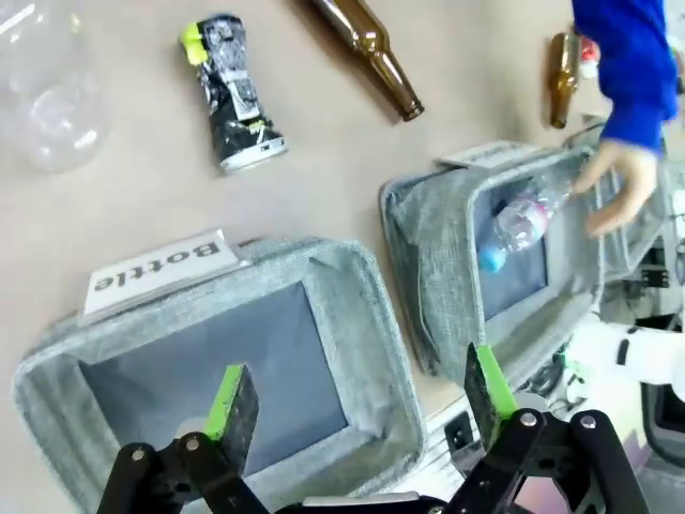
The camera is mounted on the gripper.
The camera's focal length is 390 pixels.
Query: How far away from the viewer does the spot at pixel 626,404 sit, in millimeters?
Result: Looking through the camera, the spot at pixel 626,404 is about 829 mm away.
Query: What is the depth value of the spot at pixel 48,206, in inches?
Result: Along the camera's viewing axis, the spot at pixel 48,206 is 9.7 in out.
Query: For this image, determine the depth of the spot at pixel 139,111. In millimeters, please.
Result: Relative to the camera, the spot at pixel 139,111 sits at a depth of 277 mm.
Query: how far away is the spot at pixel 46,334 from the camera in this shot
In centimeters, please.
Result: The spot at pixel 46,334 has a depth from the camera of 24.4 cm.
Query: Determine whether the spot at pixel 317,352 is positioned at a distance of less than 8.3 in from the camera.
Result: No.
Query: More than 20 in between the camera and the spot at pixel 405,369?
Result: No.
